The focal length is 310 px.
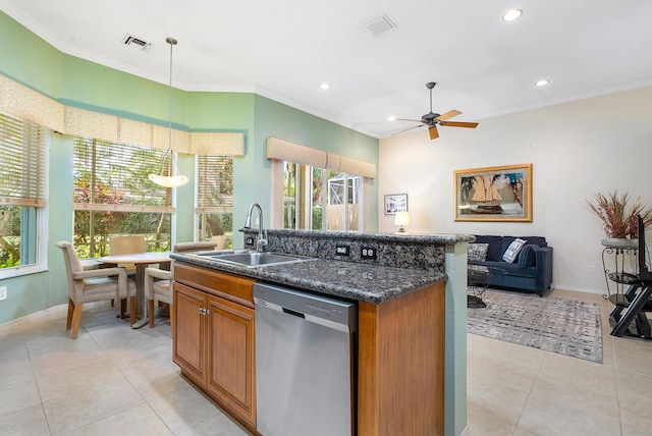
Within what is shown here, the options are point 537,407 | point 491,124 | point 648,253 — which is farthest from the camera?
point 491,124

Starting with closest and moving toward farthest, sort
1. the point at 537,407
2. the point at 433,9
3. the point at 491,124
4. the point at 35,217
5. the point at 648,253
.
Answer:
the point at 537,407 → the point at 433,9 → the point at 35,217 → the point at 648,253 → the point at 491,124

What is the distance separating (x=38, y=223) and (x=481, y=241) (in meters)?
6.17

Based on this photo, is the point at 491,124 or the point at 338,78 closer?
the point at 338,78

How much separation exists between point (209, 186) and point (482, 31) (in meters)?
3.96

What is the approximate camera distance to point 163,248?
4484mm

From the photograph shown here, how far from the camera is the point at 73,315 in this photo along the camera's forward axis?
112 inches

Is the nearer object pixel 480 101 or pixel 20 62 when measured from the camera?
pixel 20 62

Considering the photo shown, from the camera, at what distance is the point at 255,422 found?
154 centimetres

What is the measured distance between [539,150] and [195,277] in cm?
549

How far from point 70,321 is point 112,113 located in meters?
2.53

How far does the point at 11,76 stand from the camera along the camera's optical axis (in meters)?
3.09

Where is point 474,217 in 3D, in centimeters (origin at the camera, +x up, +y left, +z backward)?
(1, -270, -566)

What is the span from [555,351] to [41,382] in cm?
387

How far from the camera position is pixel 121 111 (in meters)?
4.04

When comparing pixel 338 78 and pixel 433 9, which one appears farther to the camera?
pixel 338 78

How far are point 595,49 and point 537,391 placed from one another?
150 inches

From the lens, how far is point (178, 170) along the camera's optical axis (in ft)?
15.0

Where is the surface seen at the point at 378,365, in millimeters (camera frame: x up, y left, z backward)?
(-512, -182, -1082)

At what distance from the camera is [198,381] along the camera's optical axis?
196cm

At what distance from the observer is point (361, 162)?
6520 millimetres

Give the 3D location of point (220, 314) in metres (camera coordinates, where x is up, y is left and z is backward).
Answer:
(-0.54, 0.59, -1.75)

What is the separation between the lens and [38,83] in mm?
3352
